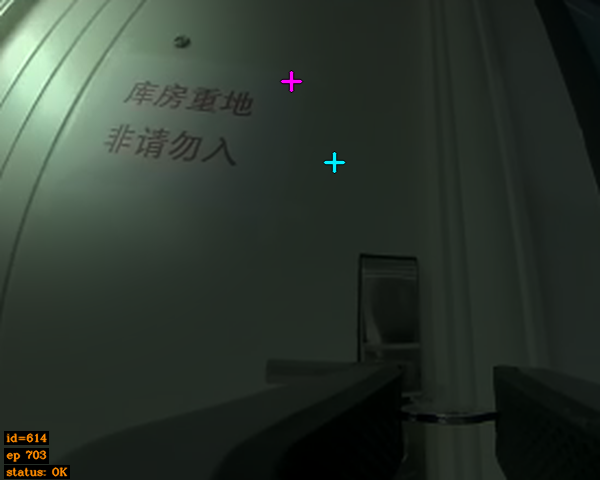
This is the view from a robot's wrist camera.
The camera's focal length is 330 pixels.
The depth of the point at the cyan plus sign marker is 42.5 centimetres.
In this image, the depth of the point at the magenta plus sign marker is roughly 47.1 centimetres.
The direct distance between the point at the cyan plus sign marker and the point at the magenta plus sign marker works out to 15.2 centimetres.
